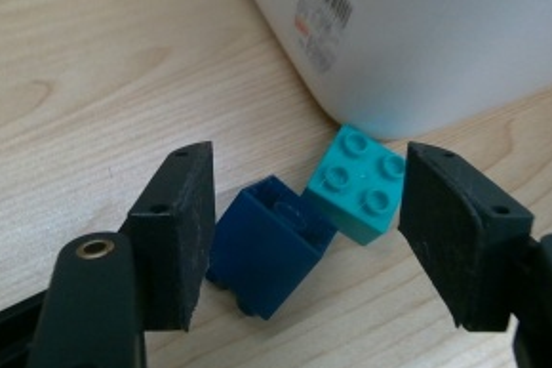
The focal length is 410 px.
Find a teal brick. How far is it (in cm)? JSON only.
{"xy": [354, 182], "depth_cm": 14.8}
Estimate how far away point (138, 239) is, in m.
0.07
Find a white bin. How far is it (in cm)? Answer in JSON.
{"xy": [473, 10], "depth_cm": 10.0}
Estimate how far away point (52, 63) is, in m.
0.17
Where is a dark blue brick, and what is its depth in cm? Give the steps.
Location: (265, 246)
Opposite edges: (227, 289), (303, 198)
Size in pixels = √((303 − 227)² + (289 − 198)²) = 119 px
True size ≈ 4.0 cm
Depth = focal length × true size ÷ size in pixels = 410 × 4.0 ÷ 119 = 13.8 cm
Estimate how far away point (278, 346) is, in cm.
13.8
